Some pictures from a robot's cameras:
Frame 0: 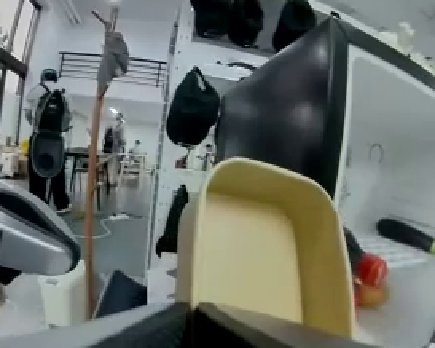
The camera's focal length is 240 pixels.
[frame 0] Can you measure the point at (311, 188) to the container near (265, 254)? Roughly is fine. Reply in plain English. In the real scene, the point at (311, 188) and the container near (265, 254) are separated by 6 cm, point to point.
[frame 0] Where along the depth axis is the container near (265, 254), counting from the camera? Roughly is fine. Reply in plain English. Looking through the camera, the container near (265, 254) is about 16 cm away.
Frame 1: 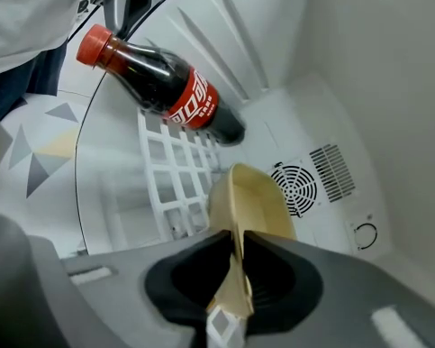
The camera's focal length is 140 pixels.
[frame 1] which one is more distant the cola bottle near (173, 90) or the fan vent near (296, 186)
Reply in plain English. Checking the cola bottle near (173, 90) against the fan vent near (296, 186), the farther from the camera turns out to be the fan vent.
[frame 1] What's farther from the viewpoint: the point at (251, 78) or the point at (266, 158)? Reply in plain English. Between the point at (251, 78) and the point at (266, 158), the more distant from the lens is the point at (266, 158).
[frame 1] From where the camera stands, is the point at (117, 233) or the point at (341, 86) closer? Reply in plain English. Weighing the point at (117, 233) against the point at (341, 86) for camera distance, the nearer is the point at (341, 86).
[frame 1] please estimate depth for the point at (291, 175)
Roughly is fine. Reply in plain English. The range from the camera to the point at (291, 175) is 20 cm.
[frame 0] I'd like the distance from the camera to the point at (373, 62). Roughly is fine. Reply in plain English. The point at (373, 62) lies at roughly 21 cm from the camera.
